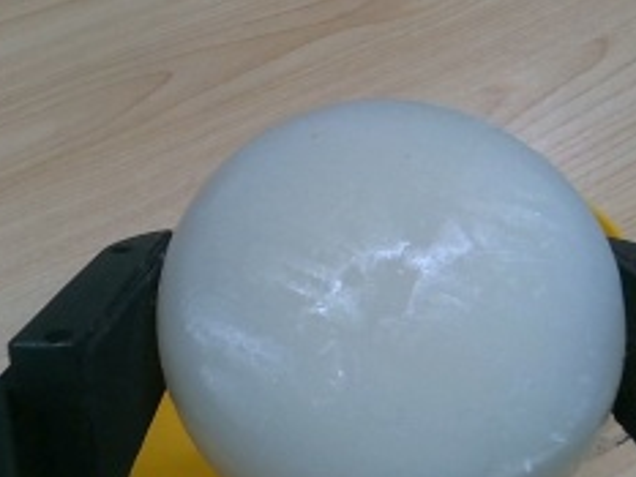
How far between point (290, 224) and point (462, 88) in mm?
155

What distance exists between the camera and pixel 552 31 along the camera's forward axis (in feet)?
0.738

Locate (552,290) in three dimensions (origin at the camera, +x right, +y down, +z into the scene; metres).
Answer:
(0.031, 0.007, 0.077)

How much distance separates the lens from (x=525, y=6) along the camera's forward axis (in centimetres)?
23.0

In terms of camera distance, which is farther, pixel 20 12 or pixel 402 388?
pixel 20 12

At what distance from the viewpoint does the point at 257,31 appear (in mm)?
223

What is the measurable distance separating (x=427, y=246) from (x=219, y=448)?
37 mm

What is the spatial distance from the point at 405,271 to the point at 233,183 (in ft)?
0.088

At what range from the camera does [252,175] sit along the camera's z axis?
83 mm

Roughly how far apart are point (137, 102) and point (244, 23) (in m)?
0.051

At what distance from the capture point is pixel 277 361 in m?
0.073

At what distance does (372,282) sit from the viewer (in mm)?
75

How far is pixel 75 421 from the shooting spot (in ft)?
0.219

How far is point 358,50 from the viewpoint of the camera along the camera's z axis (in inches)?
8.66

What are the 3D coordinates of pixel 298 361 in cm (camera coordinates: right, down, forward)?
(-0.2, 1.5, 7.3)

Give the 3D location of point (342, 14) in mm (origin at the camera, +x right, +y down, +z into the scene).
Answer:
(9, -86, 227)

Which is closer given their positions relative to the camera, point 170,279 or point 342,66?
point 170,279

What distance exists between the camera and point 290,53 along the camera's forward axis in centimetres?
21.9

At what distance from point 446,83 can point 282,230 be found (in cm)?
15.5

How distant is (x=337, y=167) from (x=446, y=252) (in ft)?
0.061

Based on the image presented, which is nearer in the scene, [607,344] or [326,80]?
[607,344]
